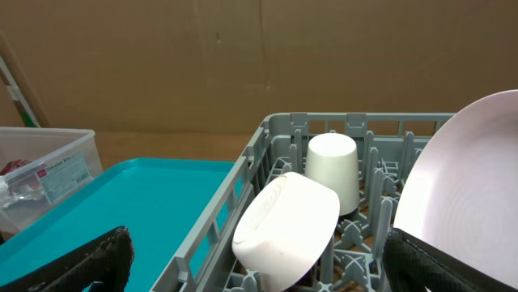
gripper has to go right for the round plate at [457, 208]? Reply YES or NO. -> YES.
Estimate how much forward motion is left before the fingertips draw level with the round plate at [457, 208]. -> Something like 108 millimeters.
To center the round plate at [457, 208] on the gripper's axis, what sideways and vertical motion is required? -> Shift 170 millimeters to the right and 69 millimeters down.
